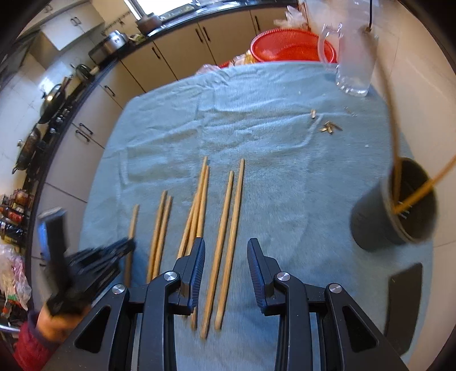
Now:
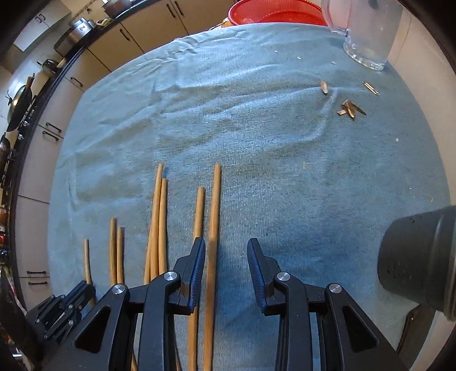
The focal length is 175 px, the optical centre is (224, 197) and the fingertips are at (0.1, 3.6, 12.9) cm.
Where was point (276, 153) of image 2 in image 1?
[278, 154]
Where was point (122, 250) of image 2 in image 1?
[168, 213]
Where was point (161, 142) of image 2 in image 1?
[205, 144]
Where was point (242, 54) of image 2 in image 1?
[260, 89]
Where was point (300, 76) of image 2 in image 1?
[298, 106]
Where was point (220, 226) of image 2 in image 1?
[242, 194]
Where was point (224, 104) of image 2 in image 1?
[247, 124]
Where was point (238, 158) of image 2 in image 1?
[255, 156]
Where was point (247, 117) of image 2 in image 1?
[262, 132]
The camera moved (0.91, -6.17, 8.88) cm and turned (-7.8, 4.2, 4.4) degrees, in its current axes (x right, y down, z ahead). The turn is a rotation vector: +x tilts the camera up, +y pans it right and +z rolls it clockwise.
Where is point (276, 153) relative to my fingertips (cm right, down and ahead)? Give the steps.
In image 1: (278, 154)
Lens distortion: too large to triangulate
Estimated depth ≈ 14.6 cm
Right of the camera ≈ 4.6 cm
Down from the camera ≈ -3.9 cm
Offset = (right, down, depth) - fingertips = (4.6, -3.9, 14.6) - (0.1, 3.6, 12.9) = (4.5, -7.5, 1.7) cm
Is that point where the fingertips would close? no
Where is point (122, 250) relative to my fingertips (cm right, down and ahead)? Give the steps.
In image 1: (168, 213)
Lens distortion: too large to triangulate
Estimated depth ≈ 16.1 cm
Right of the camera ≈ -11.1 cm
Down from the camera ≈ 5.8 cm
Offset = (right, down, depth) - fingertips = (-11.1, 5.8, 16.1) - (0.1, 3.6, 12.9) = (-11.2, 2.2, 3.2) cm
Is that point where the fingertips would close? no
